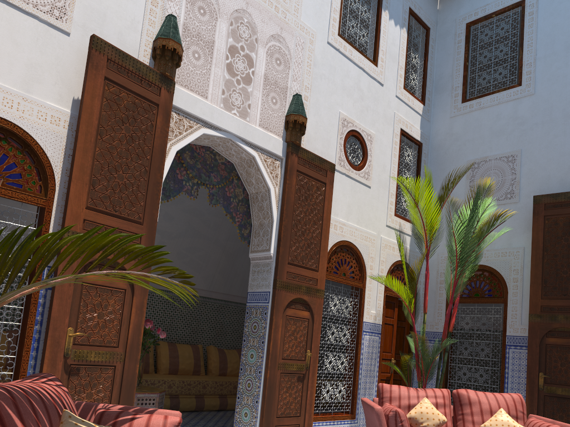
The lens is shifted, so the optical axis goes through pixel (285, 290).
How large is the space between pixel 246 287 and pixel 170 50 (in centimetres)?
388

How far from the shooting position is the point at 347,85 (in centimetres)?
459

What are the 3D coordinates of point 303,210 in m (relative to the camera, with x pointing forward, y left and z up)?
(4.04, -0.15, 0.66)

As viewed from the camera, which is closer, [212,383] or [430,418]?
[430,418]

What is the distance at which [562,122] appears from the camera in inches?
184

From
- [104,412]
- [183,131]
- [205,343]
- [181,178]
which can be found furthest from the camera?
[205,343]

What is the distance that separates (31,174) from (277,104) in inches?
80.1

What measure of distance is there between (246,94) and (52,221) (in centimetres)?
179

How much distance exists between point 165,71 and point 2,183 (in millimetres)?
1238

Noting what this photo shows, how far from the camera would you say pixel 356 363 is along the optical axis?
464 cm

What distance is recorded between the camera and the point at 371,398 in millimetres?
4772

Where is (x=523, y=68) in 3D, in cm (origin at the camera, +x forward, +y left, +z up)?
(502, -246, 229)

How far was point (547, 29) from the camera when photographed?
16.1 feet

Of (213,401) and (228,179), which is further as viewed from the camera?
(213,401)

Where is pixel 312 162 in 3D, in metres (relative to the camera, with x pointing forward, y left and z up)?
(4.12, -0.23, 1.09)

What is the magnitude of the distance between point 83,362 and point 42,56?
1.70m

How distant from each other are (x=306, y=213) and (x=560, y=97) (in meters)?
2.85

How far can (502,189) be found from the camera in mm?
4988

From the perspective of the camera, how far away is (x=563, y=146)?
464cm

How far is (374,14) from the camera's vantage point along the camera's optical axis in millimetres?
4960

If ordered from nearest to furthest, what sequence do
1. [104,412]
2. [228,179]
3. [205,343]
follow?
[104,412]
[228,179]
[205,343]

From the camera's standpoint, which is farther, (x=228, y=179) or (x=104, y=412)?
(x=228, y=179)

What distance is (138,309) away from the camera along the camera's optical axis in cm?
297
